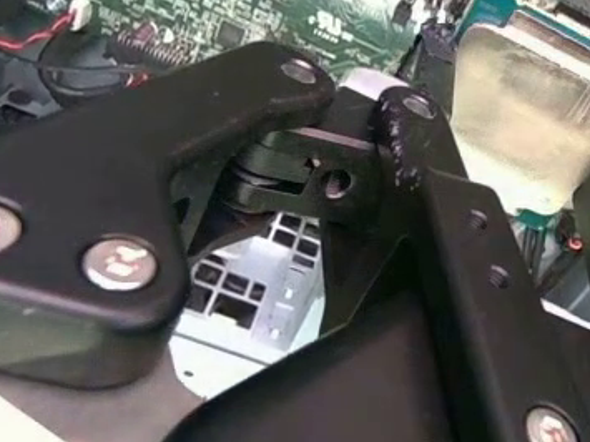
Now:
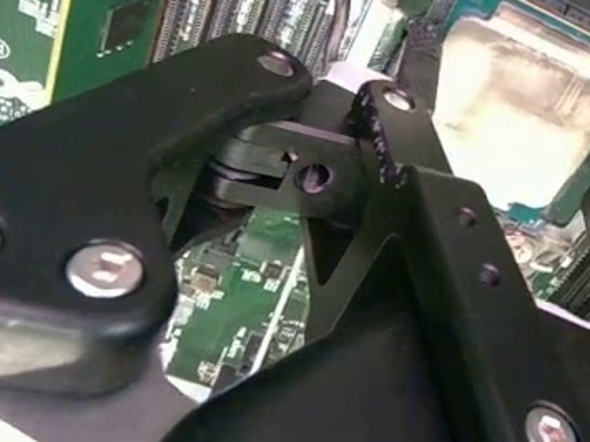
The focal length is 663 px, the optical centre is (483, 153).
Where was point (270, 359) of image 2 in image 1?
hidden
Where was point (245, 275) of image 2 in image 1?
hidden
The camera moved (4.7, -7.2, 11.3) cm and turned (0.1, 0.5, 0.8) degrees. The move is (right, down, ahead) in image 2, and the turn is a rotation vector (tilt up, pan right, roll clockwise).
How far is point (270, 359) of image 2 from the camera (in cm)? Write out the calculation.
Match in image 1: hidden, so can't triangulate
Depth by eye ≈ 21.1 cm
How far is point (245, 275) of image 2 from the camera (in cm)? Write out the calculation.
Match in image 1: hidden, so can't triangulate
Depth by eye ≈ 19.1 cm
